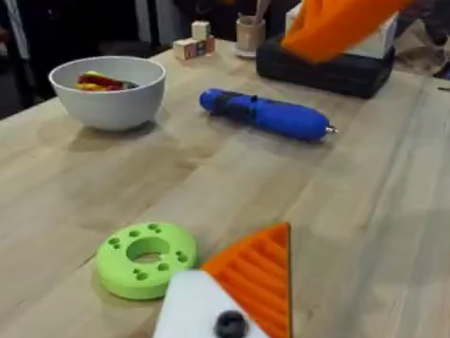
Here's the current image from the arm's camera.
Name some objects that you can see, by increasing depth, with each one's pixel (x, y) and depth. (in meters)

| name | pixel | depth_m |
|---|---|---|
| green ring | [117, 270] | 0.375 |
| white bowl | [128, 109] | 0.581 |
| blue electric screwdriver | [300, 122] | 0.612 |
| black case | [345, 75] | 0.777 |
| wooden block | [184, 49] | 0.900 |
| wooden block | [200, 29] | 0.916 |

